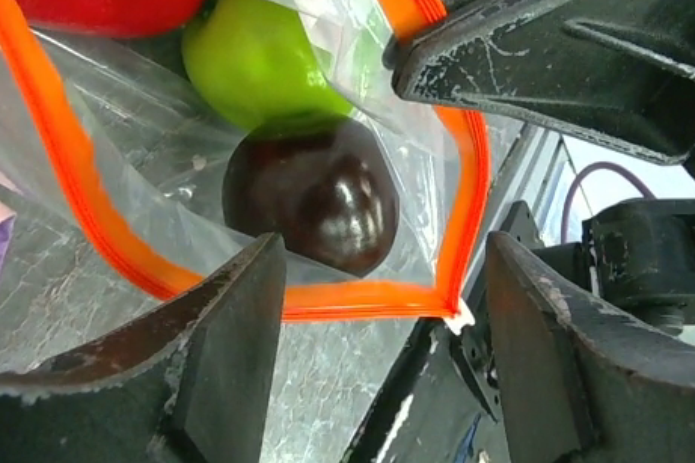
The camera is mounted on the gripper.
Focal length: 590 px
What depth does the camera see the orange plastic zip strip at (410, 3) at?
Close to 4.6 inches.
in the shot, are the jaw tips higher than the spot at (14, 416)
Yes.
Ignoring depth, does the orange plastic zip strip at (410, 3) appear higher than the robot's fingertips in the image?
Yes.
